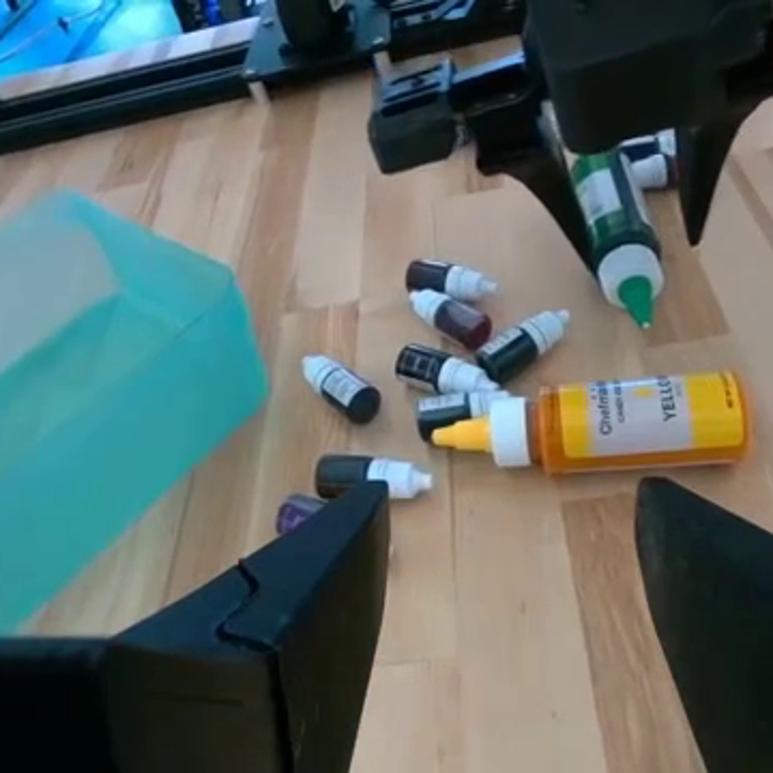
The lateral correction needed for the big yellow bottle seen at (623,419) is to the right.
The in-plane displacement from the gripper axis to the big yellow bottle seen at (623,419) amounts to 0.052 m to the right and 0.041 m down.
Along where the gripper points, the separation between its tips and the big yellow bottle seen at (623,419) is 0.141 m.
